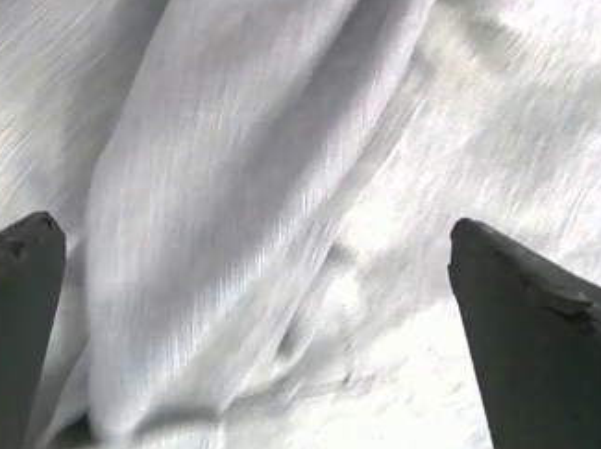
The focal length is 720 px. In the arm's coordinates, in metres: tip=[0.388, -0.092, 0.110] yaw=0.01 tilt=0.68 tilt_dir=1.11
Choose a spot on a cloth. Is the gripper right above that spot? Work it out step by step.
Cloth: at (257, 97)
Where the gripper would land: (182, 139)
Gap right in the image ≈ 0.022 m
Gap up in the image ≈ 0.012 m
Image right, in the arm's axes = (cos(yaw), sin(yaw)) = (cos(0.01), sin(0.01)) = (1.000, 0.010)
Image up, in the arm's axes = (-sin(yaw), cos(yaw)) = (-0.010, 1.000)
Move = gap right × image right + gap up × image up = 0.022 × (1.000, 0.010) + 0.012 × (-0.010, 1.000) = (0.022, 0.012) m
Goal = tip + move = (0.388, -0.092) + (0.022, 0.012) = (0.410, -0.080) m
Length of the move = √(0.022² + 0.012²) = 0.025 m
Lined up (within 0.02 m)? 0.025 ≥ 0.02, so no
